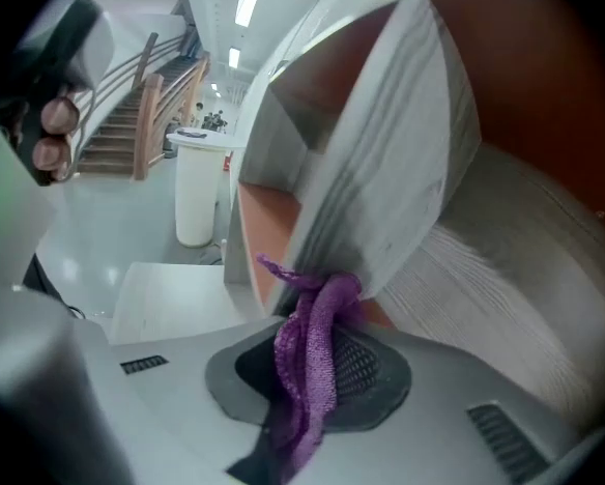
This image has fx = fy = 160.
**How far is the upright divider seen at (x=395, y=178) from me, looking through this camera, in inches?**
2.5 in, roughly.

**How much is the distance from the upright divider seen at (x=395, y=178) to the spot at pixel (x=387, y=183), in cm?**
Around 0.5 cm.

